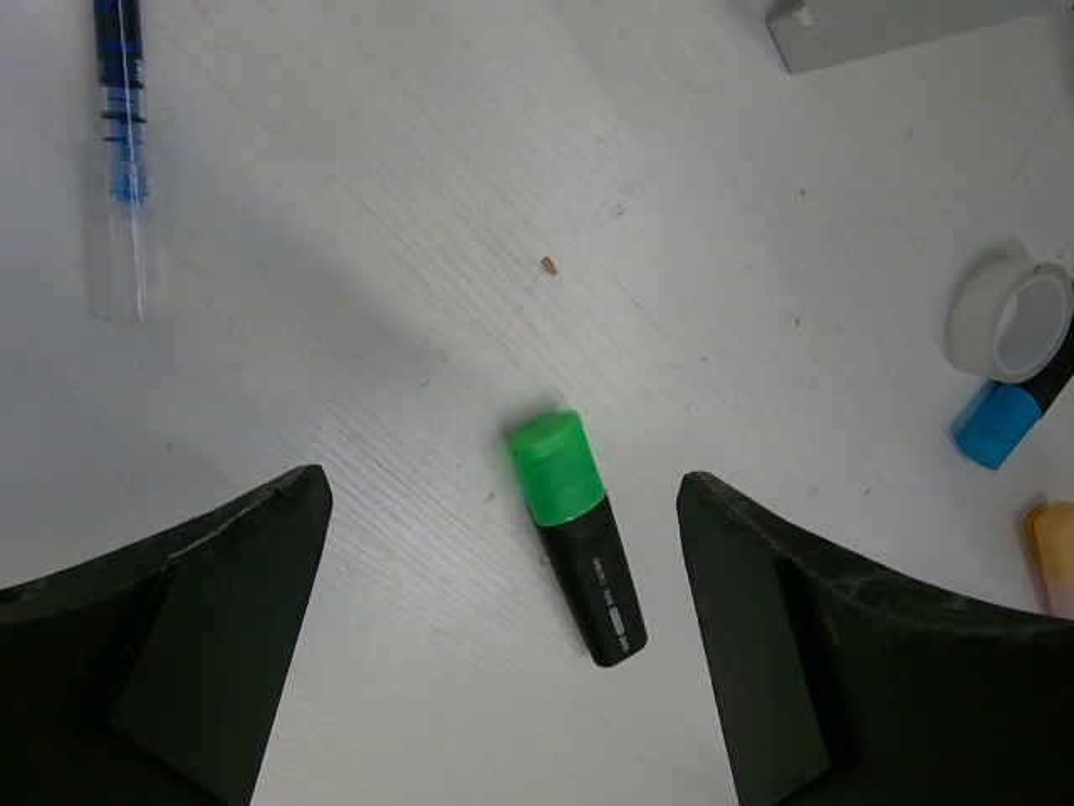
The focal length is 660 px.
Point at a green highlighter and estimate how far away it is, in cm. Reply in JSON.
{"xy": [564, 491], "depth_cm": 21.8}
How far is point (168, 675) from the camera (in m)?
0.084
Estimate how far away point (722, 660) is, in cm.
11.7
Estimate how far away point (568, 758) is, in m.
0.275
